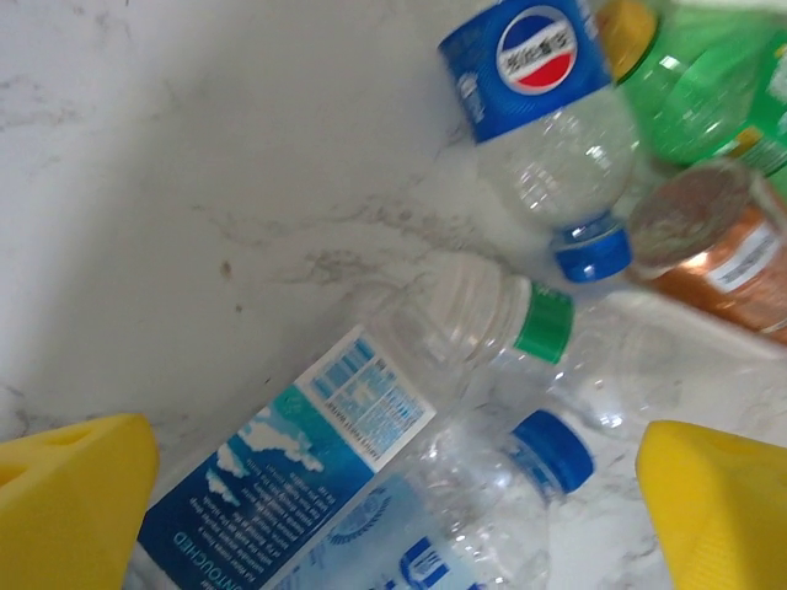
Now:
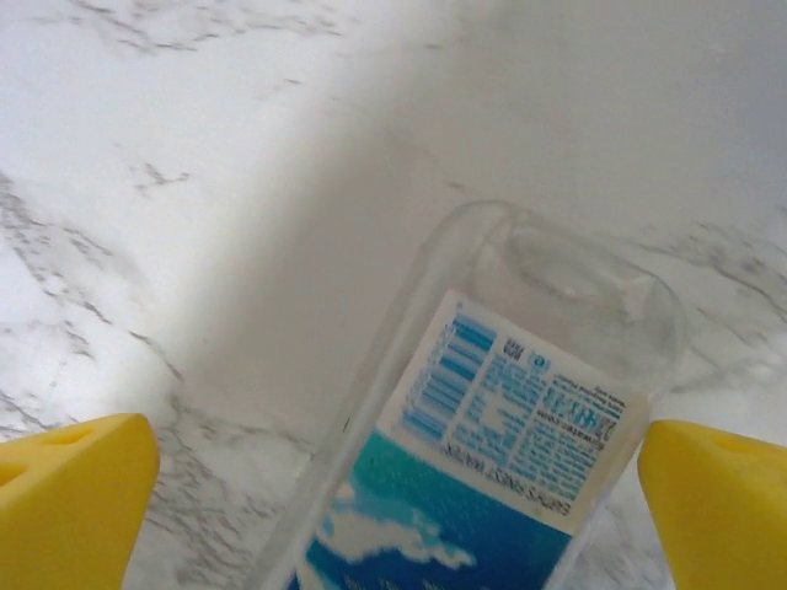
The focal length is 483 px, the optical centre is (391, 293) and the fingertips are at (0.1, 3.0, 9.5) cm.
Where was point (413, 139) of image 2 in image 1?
[159, 182]
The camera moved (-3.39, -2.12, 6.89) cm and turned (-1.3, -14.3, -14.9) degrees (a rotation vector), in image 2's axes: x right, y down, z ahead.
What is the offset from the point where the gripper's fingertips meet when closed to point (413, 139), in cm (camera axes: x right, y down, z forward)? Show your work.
Match in image 1: (159, 182)
Lens distortion: small
Without the rotation = (159, 182) rotated by (1.3, 14.3, 14.9) degrees = (326, 142)
Shift in x = 326 - 413 = -87 px
Pixels from centre = 326 - 391 = -65 px
Depth = (focal length × move right - pixels from centre × move ahead) / shift = (483 × (-3.39) - (-65) × 6.89) / (-87) = (-1637.37 - (-447.85)) / (-87) = -1189.52 / (-87) = 13.7 cm
Right of the camera = (x - centre x) × depth / focal length = (413 - 391) × 13.7 / 483 = 0.6 cm
Down from the camera = (y - centre y) × depth / focal length = (139 - 293) × 13.7 / 483 = -4.4 cm
From the fingertips = (right, down, depth) - fingertips = (0.6, -4.4, 13.7) - (0.1, 3.0, 9.5) = (0.5, -7.4, 4.2) cm
Between the fingers? no
